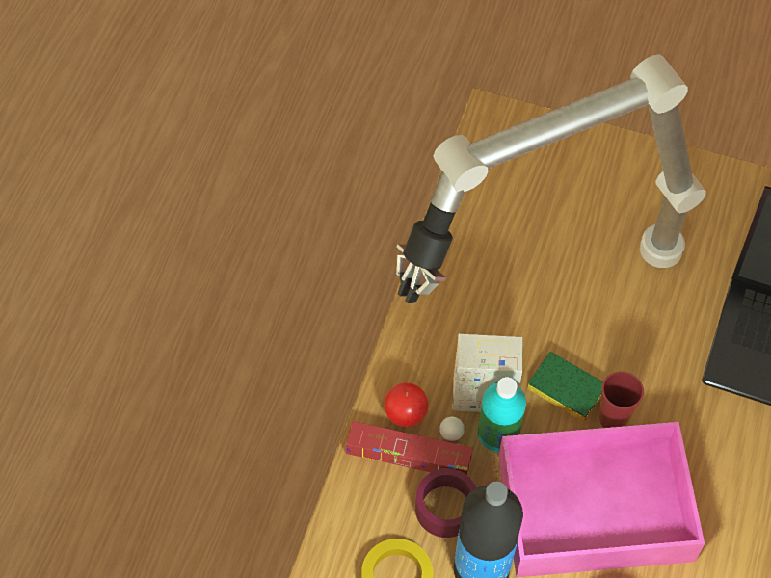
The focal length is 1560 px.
Estimate how far from the lens pixel (581, 509) is.

2.49 metres

What distance is the sponge at (566, 386) from the camera at?

2.58 metres

Distance of the sponge at (566, 386) relative to the ball at (451, 429)?

0.21 metres

Tell me the distance between pixel (581, 509) and the box at (407, 449).

0.29 metres

Is the box at (407, 449) more remote from the camera than pixel (270, 342)? Write 1 for yes and 0 for no.

0

I want to know how far pixel (727, 328) is from the camera.

2.65 metres

camera distance: pixel (254, 460) less than pixel (418, 496)? Write 1 for yes and 0 for no.

0

